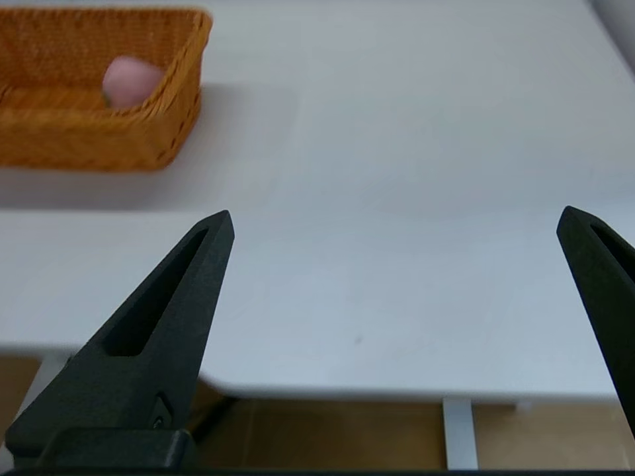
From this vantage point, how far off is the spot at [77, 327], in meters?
0.311 meters.
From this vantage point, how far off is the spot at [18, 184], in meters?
0.420 meters.
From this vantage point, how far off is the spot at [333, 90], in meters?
0.474 meters.
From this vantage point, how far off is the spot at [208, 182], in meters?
0.395 meters.
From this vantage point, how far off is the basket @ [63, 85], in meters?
0.519 meters.
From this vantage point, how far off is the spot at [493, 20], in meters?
0.544 meters.
